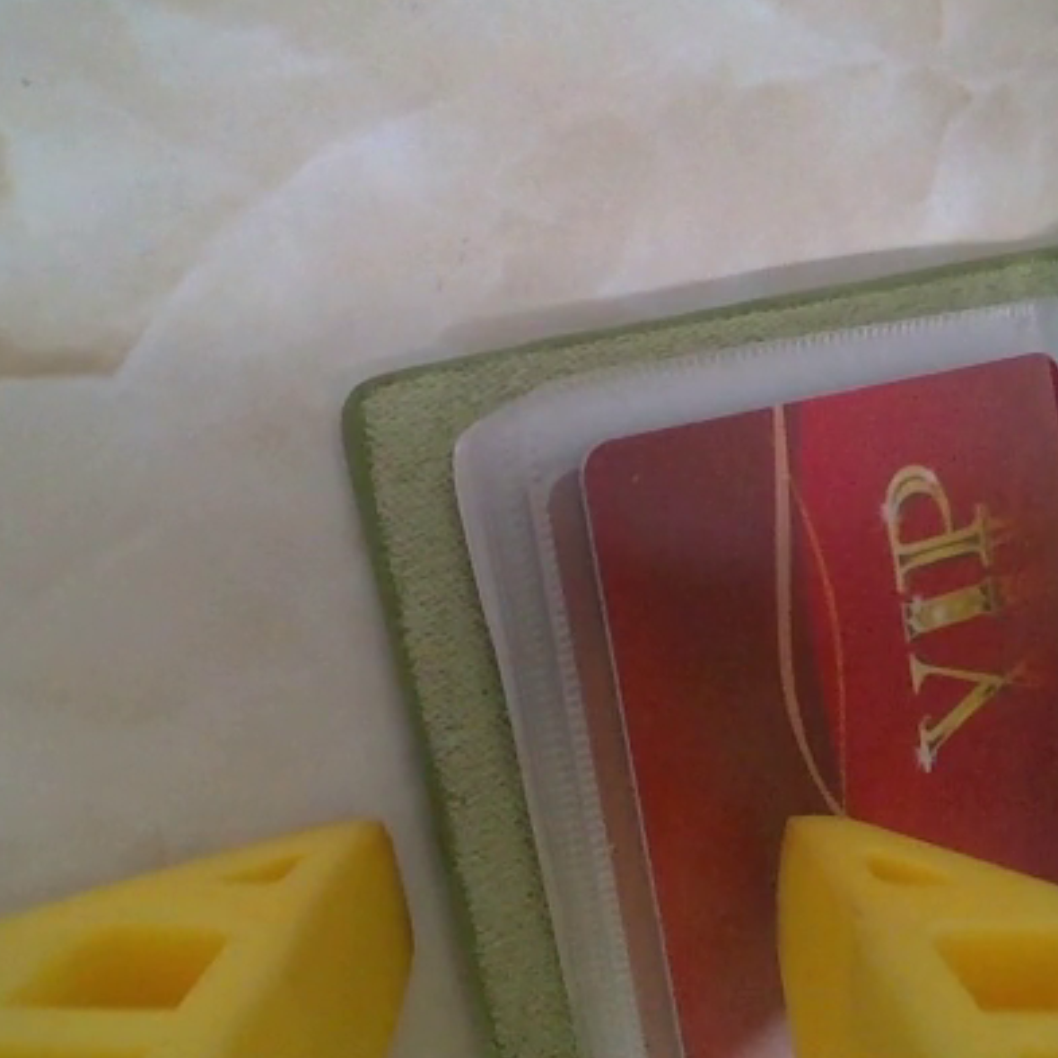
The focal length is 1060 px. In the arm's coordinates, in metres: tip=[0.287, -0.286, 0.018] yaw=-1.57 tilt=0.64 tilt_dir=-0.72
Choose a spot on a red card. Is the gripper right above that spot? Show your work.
Red card: pixel (846, 593)
Going straight down, the gripper lands at: (574, 864)
Offset right in the image ≈ 0.025 m
Offset up in the image ≈ 0.024 m
Image right, in the arm's axes = (cos(yaw), sin(yaw)) = (cos(-1.57), sin(-1.57)) = (0.001, -1.000)
Image up, in the arm's axes = (-sin(yaw), cos(yaw)) = (1.000, 0.001)
Move = offset right × image right + offset up × image up = 0.025 × (0.001, -1.000) + 0.024 × (1.000, 0.001) = (0.024, -0.025) m
Target = tip + move = (0.287, -0.286) + (0.024, -0.025) = (0.311, -0.311) m
Length of the move = √(0.024² + (-0.025)²) = 0.035 m
Lined up (within 0.02 m)? 0.035 ≥ 0.02, so no
